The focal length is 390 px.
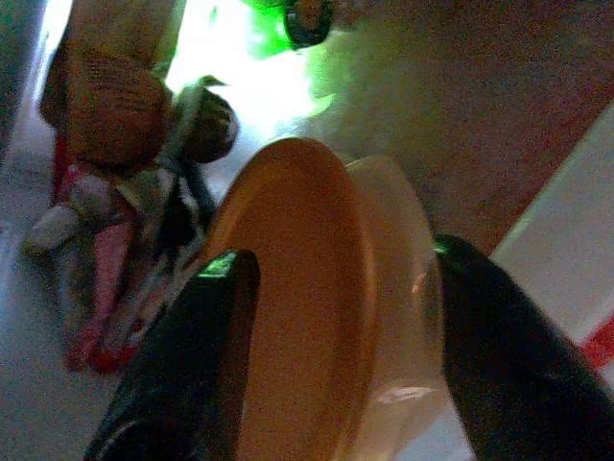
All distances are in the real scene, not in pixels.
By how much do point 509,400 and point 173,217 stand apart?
0.28m

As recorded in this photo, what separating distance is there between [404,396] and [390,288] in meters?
0.03

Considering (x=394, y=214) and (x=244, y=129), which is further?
(x=244, y=129)

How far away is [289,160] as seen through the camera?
0.469ft

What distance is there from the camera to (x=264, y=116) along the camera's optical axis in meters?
0.29

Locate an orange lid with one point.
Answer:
(316, 298)

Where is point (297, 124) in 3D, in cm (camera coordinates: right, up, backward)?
(-0.5, 6.7, -25.3)

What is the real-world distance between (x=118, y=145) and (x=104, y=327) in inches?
6.04

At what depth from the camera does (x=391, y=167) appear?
0.413 ft

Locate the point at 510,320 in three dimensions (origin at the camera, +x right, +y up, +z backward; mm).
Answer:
(36, -16, -68)

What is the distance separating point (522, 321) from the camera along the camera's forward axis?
67 mm

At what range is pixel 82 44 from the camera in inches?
9.20

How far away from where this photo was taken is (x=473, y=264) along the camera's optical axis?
84 millimetres

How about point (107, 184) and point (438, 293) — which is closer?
point (438, 293)

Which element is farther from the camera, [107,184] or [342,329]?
[107,184]

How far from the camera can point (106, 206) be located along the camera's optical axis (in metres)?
0.31

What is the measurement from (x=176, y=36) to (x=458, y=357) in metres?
0.29

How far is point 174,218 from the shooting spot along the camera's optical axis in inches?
11.84
